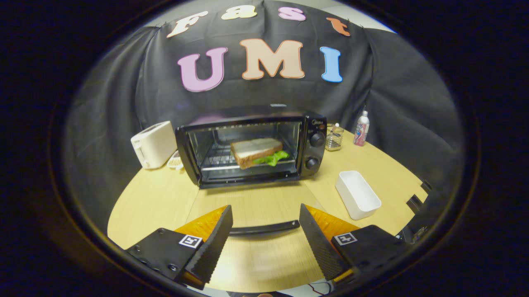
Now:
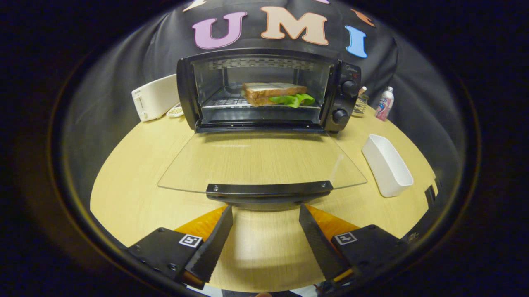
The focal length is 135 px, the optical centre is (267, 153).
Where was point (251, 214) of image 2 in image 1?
[249, 242]
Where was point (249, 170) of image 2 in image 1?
[244, 215]
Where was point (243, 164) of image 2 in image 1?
[240, 211]
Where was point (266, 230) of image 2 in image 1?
[262, 254]
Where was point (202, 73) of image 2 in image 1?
[196, 137]
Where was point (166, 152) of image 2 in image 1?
[177, 201]
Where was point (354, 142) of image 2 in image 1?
[329, 179]
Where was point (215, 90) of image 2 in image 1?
[208, 146]
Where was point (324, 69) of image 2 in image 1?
[295, 126]
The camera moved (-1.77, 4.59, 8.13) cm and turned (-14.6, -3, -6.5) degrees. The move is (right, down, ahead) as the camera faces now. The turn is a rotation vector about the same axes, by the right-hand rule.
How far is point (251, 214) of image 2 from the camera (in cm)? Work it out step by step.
Match in image 1: (249, 242)
Lens distortion: too large to triangulate
Estimated depth ≈ 15.4 cm
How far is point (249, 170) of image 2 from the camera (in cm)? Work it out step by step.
Match in image 1: (244, 215)
Lens distortion: too large to triangulate
Estimated depth ≈ 20.6 cm
